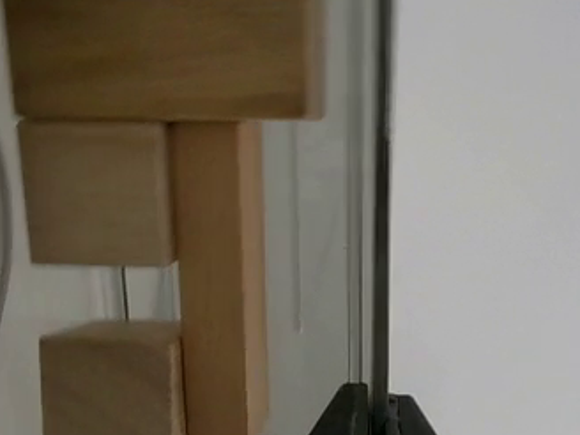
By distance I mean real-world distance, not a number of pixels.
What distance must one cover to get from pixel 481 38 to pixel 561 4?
0.062 m

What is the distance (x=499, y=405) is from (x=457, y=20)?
0.305 metres

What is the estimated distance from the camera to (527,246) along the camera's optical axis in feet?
1.725

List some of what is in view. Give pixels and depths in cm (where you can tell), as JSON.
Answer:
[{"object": "dark translucent plastic bin", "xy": [381, 133]}, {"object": "upright bar", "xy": [221, 283]}, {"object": "wide block", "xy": [160, 39], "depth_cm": 13.4}]

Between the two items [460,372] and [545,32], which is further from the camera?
[460,372]

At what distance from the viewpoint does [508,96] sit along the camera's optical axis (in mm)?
512

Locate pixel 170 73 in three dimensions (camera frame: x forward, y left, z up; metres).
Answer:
(0.134, 0.021, 0.026)

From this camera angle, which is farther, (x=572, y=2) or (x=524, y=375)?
(x=524, y=375)

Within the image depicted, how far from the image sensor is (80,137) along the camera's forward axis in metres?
0.138

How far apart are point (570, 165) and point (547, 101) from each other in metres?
0.051

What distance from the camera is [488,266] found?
532 millimetres

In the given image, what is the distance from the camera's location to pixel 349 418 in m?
0.114

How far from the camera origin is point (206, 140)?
0.466 ft

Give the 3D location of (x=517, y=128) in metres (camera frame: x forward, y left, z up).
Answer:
(0.514, -0.170, 0.067)

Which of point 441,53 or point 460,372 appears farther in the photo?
point 460,372

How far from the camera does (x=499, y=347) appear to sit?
1.777 ft

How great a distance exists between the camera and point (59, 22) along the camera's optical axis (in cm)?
13.5
